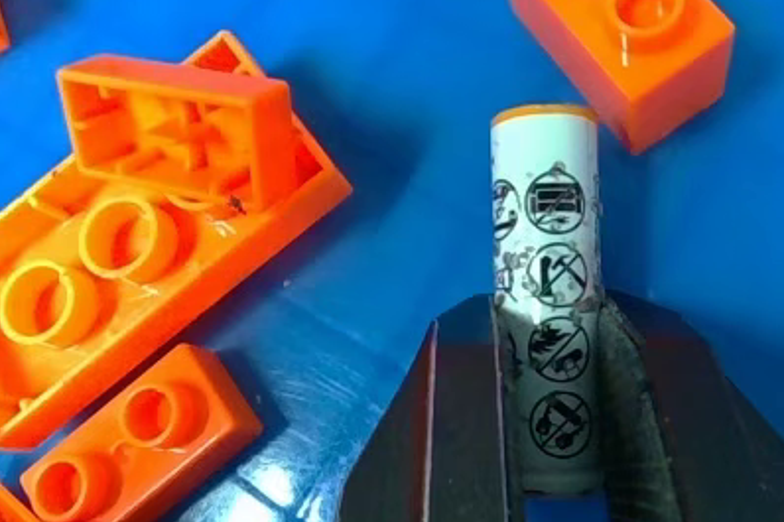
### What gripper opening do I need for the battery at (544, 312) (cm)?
1.2 centimeters

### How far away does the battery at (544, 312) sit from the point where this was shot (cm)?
9.2 centimeters

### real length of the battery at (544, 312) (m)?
0.046 meters

